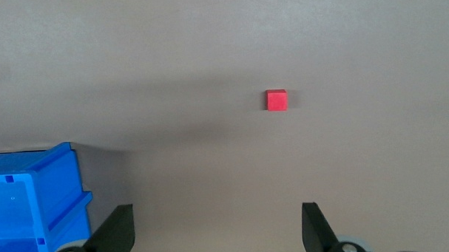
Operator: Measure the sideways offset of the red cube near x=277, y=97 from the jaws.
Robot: Right by 8.8 cm.
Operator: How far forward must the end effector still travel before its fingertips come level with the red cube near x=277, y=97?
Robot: About 36.9 cm.
